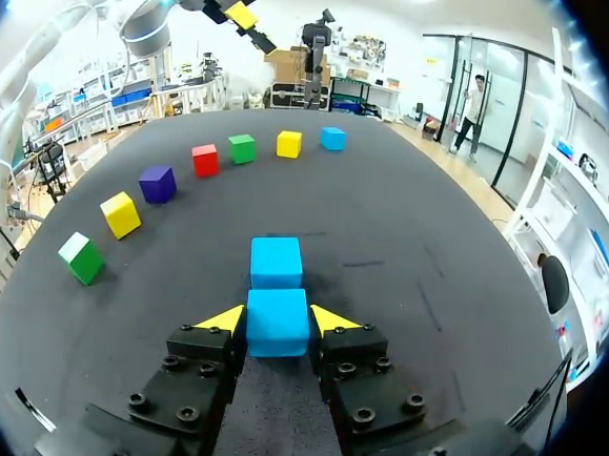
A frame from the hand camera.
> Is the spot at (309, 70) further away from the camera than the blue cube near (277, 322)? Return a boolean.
True
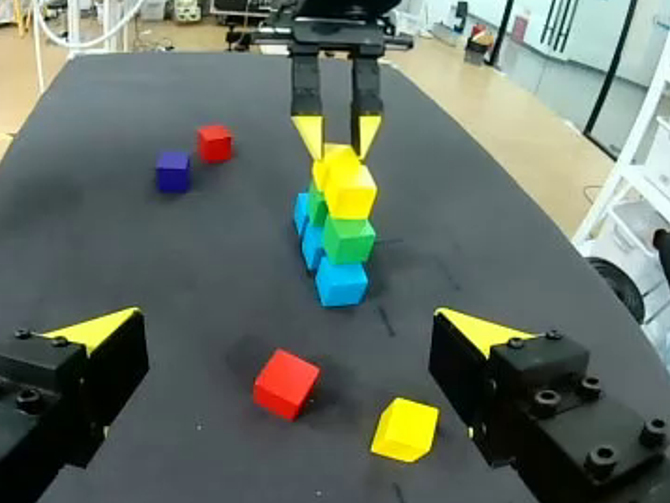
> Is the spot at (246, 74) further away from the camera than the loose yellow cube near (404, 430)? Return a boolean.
True
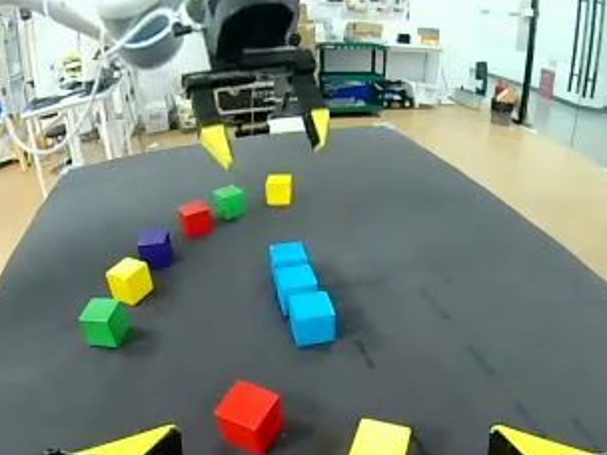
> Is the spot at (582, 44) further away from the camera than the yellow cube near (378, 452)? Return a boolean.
True
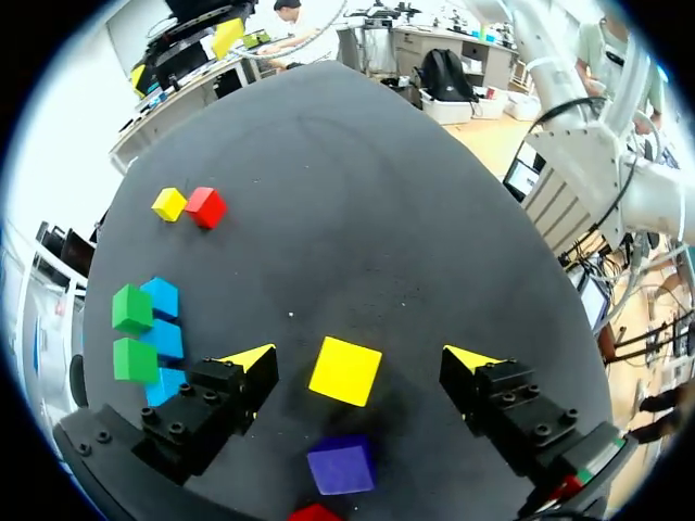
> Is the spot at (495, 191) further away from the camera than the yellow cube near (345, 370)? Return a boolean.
True
